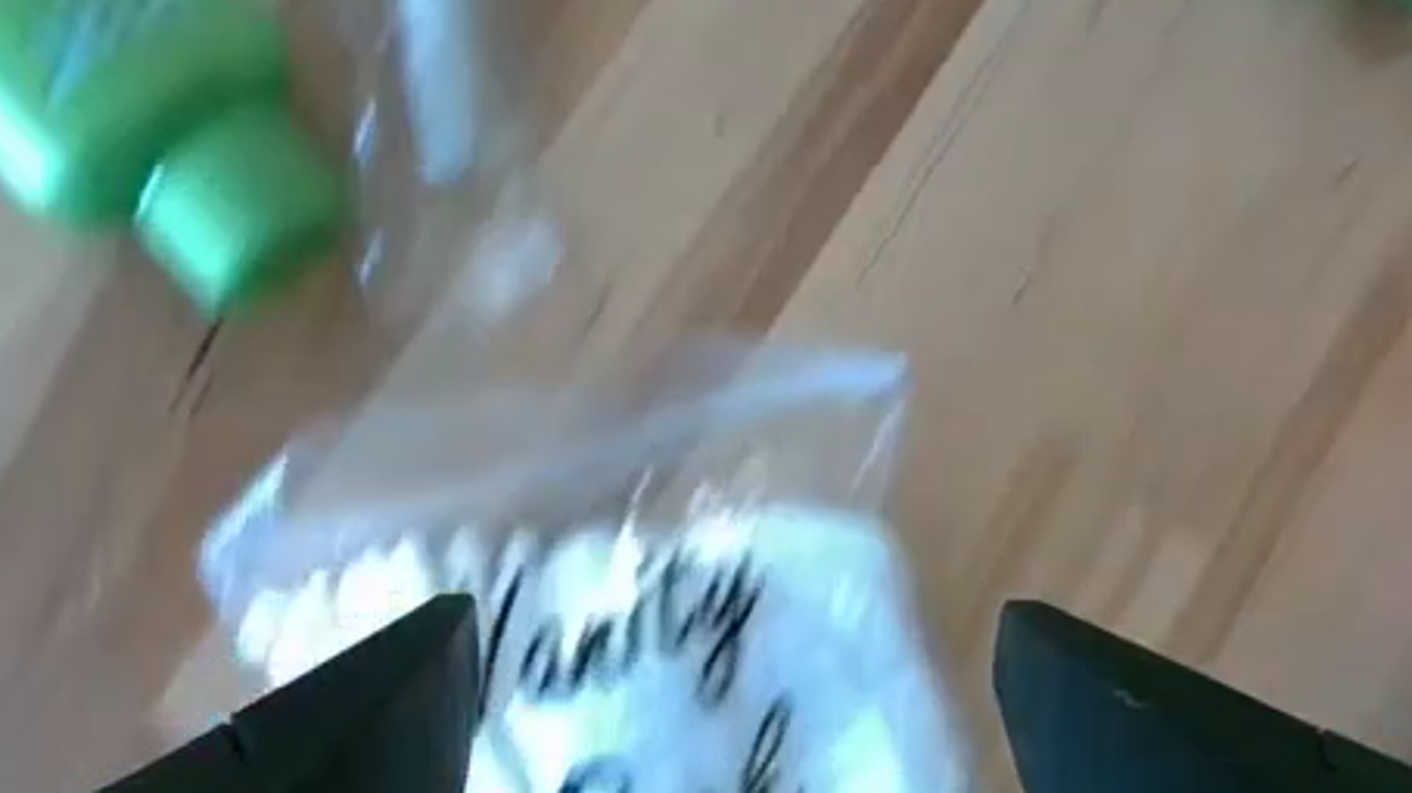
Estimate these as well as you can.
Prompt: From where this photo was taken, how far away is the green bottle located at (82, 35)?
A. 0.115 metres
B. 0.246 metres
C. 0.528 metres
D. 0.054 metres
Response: A. 0.115 metres

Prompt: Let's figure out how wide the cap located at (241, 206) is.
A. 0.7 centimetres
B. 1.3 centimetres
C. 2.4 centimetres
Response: C. 2.4 centimetres

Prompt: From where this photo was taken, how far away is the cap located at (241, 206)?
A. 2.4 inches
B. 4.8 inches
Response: B. 4.8 inches

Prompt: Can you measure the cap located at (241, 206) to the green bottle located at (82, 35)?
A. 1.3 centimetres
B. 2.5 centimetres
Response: B. 2.5 centimetres

